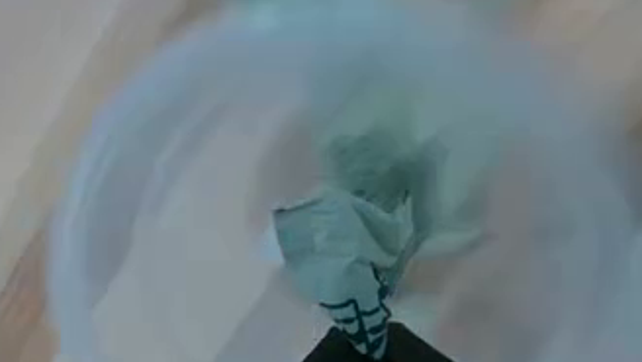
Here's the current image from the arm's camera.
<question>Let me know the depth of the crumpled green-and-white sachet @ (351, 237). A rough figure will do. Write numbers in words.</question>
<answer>Eleven centimetres.</answer>
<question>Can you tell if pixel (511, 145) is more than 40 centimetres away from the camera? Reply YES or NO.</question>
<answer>NO.</answer>
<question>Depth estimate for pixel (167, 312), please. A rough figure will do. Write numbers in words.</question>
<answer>Twenty-one centimetres.</answer>
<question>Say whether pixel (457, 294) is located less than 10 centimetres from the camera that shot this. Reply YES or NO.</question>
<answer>NO.</answer>
